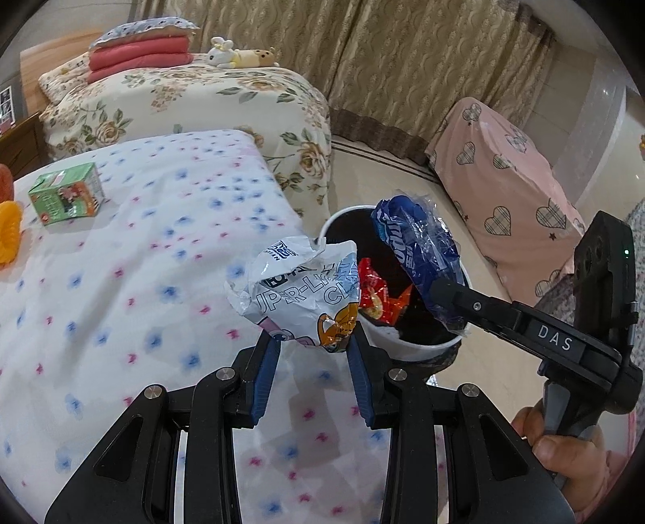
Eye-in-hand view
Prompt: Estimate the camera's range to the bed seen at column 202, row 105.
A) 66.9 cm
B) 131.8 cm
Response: A)

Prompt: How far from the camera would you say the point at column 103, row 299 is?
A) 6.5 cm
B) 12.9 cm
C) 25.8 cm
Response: B)

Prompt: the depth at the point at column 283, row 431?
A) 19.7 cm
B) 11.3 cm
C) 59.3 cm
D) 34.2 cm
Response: B)

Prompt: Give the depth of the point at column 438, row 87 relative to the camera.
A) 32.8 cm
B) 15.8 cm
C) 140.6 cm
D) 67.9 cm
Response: C)

